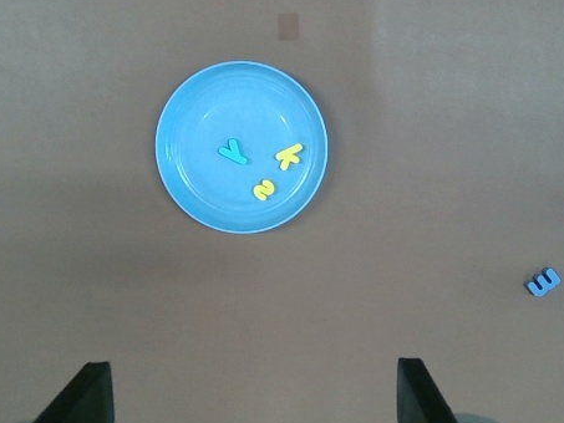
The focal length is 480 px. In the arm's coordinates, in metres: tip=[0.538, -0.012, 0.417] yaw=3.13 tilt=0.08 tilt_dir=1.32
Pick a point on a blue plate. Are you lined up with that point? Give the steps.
Blue plate: pixel (240, 131)
Going straight down, the gripper lands at: (286, 180)
Offset right in the image ≈ -0.052 m
Offset up in the image ≈ 0.059 m
Image right, in the arm's axes = (cos(yaw), sin(yaw)) = (cos(3.13), sin(3.13)) = (-1.000, 0.012)
Image up, in the arm's axes = (-sin(yaw), cos(yaw)) = (-0.012, -1.000)
Move = offset right * image right + offset up * image up = -0.052 * (-1.000, 0.012) + 0.059 * (-0.012, -1.000) = (0.051, -0.060) m
New position = tip + move = (0.538, -0.012) + (0.051, -0.060) = (0.589, -0.072) m
Length of the move = sqrt(0.051^2 + (-0.060)^2) = 0.079 m
Lined up (within 0.02 m)? 0.079 >= 0.02, so no
